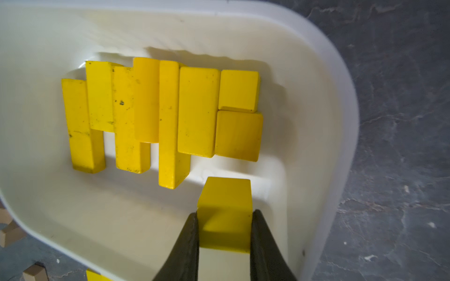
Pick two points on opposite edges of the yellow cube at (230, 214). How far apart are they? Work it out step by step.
Physical span: about 3.0 cm
Opposite edges: (196, 212), (252, 216)
Span in the image = sqrt((252 - 196)^2 + (216 - 212)^2) = 56 px
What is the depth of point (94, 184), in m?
0.17
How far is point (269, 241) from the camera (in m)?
0.07
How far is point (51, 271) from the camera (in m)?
0.26
